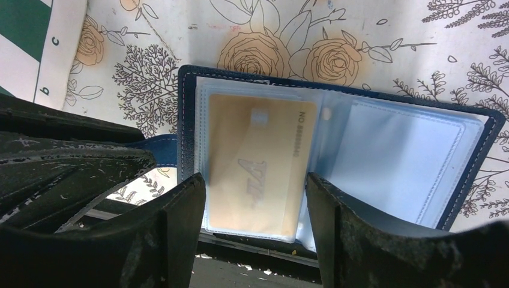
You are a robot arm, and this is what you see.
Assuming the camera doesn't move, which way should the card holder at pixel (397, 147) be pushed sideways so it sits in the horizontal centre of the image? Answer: left
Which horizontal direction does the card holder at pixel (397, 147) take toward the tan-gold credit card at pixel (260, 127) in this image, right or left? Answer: left
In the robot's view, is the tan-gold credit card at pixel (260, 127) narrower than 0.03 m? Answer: no
